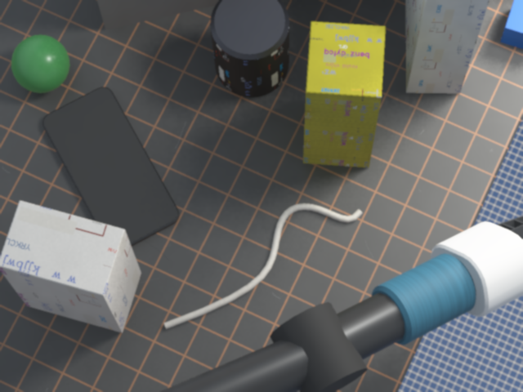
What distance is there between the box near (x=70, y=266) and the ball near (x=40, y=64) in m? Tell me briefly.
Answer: About 0.26 m, straight-line.
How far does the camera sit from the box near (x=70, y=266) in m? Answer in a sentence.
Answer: I'd say 1.32 m.
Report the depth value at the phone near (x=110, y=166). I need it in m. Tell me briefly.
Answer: Somewhere near 1.51 m.
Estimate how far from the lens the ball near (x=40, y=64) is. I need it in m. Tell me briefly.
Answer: Somewhere near 1.49 m.
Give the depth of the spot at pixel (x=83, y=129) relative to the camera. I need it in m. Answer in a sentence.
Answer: Its depth is about 1.52 m.
